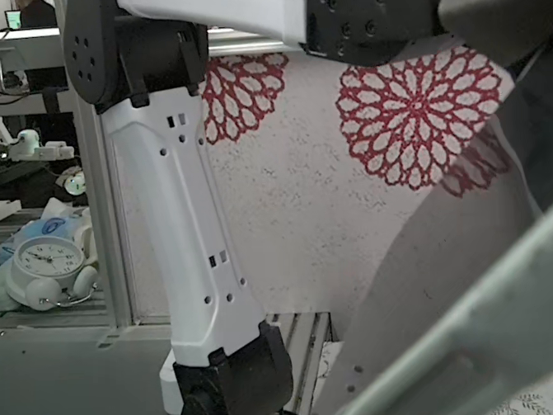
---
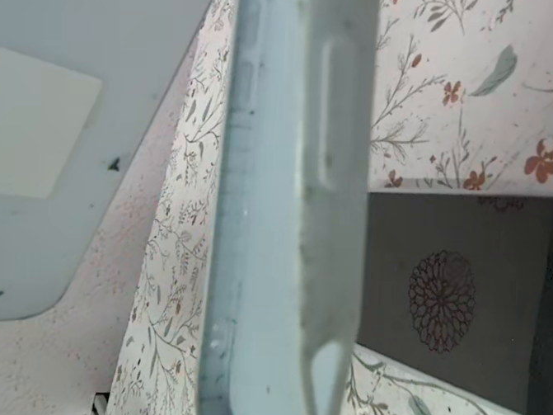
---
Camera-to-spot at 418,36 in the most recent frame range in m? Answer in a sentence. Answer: The camera is 0.295 metres from the spot at 418,36 in the most recent frame.
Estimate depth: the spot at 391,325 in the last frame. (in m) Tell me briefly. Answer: Looks like 0.255 metres.
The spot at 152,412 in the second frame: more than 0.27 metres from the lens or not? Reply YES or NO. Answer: YES
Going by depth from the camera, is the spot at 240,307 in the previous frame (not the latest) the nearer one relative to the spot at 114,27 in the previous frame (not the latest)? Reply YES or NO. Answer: NO
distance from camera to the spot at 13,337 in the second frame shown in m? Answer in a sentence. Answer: It's about 0.720 metres away.
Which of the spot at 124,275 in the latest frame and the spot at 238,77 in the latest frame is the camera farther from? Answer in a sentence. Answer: I'd go with the spot at 124,275 in the latest frame.
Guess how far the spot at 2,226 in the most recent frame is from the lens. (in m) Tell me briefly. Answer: Maybe 0.167 metres.
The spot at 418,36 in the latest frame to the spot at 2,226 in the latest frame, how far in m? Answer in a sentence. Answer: I'd say 0.223 metres.
